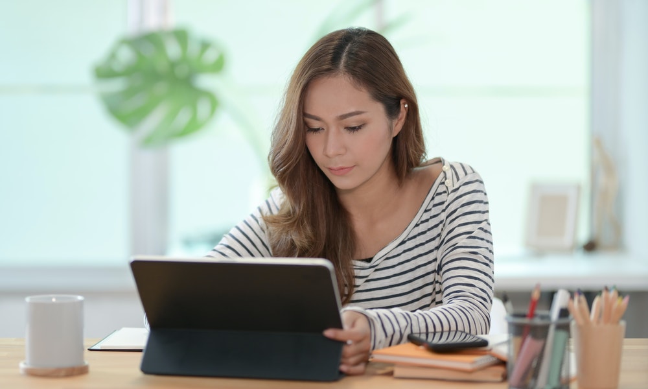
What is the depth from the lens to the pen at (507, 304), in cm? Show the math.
Opposite edges: (504, 292), (511, 314)
True span parallel to the image plane ~ 3.6 cm
Apparent span = sqrt((511 - 504)**2 + (314 - 292)**2) = 23 px
Focal length ~ 1510 px
Depth = focal length * true span / apparent span = 1510 * 3.6 / 23 = 236.3 cm
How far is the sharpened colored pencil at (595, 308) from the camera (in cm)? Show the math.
Opposite edges: (598, 295), (593, 321)
True span parallel to the image plane ~ 3.8 cm
Apparent span = sqrt((598 - 593)**2 + (321 - 295)**2) = 26 px
Depth = focal length * true span / apparent span = 1510 * 3.8 / 26 = 220.7 cm
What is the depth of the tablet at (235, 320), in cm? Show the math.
Opposite edges: (146, 320), (341, 320)
True span parallel to the image plane ~ 28.2 cm
Apparent span = 341 - 146 = 195 px
Depth = focal length * true span / apparent span = 1510 * 28.2 / 195 = 218.4 cm
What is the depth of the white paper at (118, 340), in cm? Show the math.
Opposite edges: (88, 347), (145, 348)
True span parallel to the image plane ~ 9.0 cm
Apparent span = sqrt((145 - 88)**2 + (348 - 347)**2) = 57 px
Depth = focal length * true span / apparent span = 1510 * 9.0 / 57 = 238.4 cm
